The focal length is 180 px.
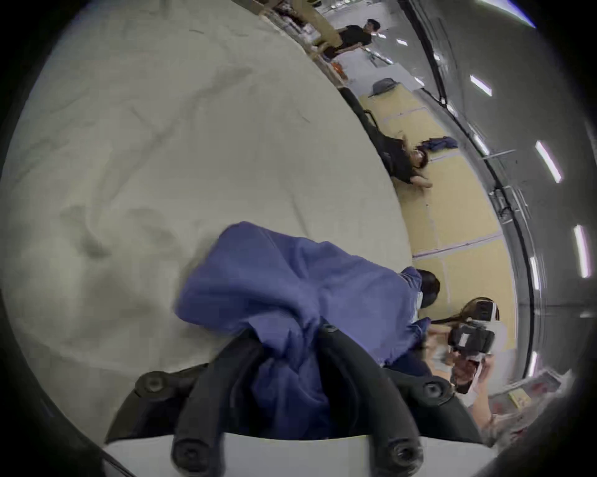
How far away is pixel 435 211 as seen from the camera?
1340 millimetres

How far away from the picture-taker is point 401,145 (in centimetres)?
142.5

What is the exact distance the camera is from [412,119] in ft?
5.632

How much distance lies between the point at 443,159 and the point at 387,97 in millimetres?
1611

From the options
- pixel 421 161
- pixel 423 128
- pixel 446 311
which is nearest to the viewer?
pixel 446 311

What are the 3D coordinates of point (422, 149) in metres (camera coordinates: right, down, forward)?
(1.260, -0.921, 1.362)

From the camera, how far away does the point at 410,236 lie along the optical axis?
1.448 metres

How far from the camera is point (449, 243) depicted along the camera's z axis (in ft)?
3.912

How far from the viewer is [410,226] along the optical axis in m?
1.472

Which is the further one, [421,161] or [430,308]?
[421,161]

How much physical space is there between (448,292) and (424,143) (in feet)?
5.248

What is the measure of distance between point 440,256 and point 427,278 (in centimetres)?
35.1

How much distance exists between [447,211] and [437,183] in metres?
0.328

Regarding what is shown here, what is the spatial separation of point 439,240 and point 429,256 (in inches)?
6.78

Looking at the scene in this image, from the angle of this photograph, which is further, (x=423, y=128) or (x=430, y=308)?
(x=423, y=128)

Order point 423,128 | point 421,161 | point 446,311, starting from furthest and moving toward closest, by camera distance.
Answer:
point 423,128 → point 421,161 → point 446,311

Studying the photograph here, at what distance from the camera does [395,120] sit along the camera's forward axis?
6.146ft

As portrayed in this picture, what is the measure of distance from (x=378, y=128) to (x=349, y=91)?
528 mm

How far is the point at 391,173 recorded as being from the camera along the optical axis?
1391 mm

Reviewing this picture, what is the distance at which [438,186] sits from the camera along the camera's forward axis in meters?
1.365

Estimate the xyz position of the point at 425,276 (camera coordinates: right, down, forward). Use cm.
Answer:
(93.9, 27.8, 108.0)

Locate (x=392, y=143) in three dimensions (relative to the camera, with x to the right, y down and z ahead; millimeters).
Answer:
(853, -866, 1306)

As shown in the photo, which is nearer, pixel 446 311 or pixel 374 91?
pixel 446 311
